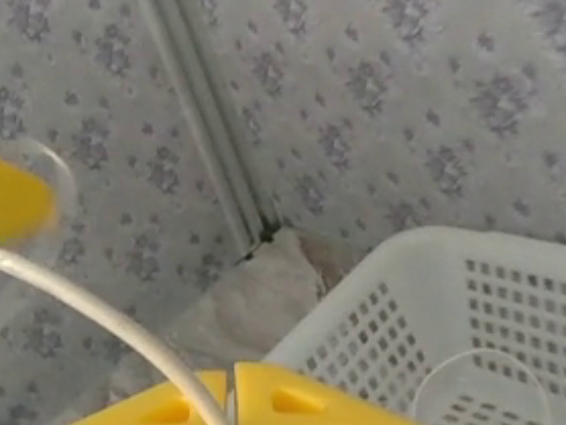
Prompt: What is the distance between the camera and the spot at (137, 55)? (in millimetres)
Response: I'd say 710 mm.

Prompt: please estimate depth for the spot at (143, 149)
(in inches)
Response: 29.1 in from the camera.

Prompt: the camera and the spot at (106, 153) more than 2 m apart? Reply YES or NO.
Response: NO.

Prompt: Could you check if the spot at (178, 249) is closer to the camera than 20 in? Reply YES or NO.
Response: NO.

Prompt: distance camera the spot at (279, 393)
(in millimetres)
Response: The depth is 87 mm.

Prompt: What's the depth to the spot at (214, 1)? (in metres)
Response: The spot at (214, 1) sits about 0.685 m away.

